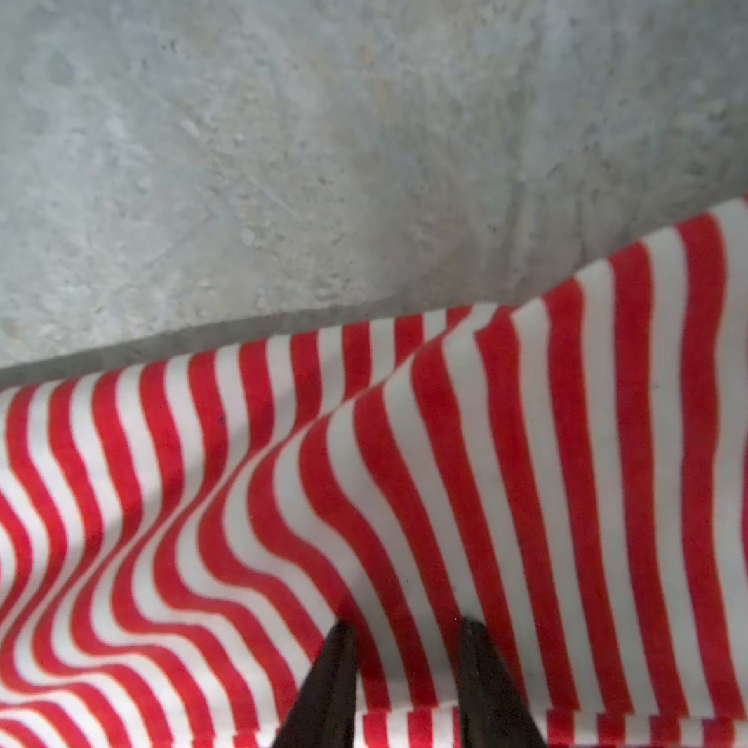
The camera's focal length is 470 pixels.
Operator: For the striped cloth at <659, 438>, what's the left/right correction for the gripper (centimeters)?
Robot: Right 4.3 cm.
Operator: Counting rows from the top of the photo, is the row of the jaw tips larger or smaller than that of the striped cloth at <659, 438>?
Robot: Larger.
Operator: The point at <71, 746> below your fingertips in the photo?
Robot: Yes.
